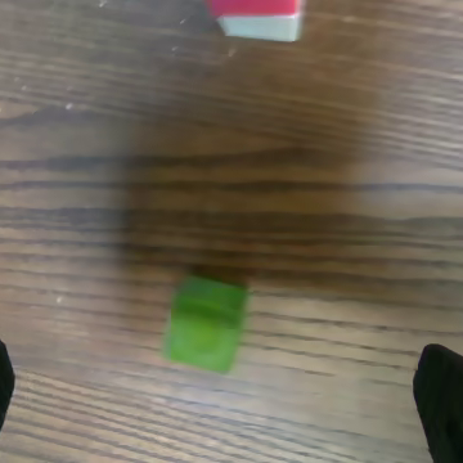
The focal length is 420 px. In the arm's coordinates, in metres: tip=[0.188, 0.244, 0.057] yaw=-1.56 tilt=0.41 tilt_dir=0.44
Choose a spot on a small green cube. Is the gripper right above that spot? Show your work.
Small green cube: pixel (206, 320)
Going straight down, the gripper lands at: (241, 298)
Error right in the image ≈ -0.012 m
Error up in the image ≈ -0.007 m
Image right, in the arm's axes = (cos(yaw), sin(yaw)) = (cos(-1.56), sin(-1.56)) = (0.011, -1.000)
Image up, in the arm's axes = (-sin(yaw), cos(yaw)) = (1.000, 0.011)
Move = error right · image right + error up · image up = -0.012 · (0.011, -1.000) + (-0.007) · (1.000, 0.011) = (-0.007, 0.012) m
Goal = tip + move = (0.188, 0.244) + (-0.007, 0.012) = (0.181, 0.256) m
Distance to move = √((-0.007)² + 0.012²) = 0.014 m
Lined up (within 0.02 m)? 0.014 < 0.02, so yes
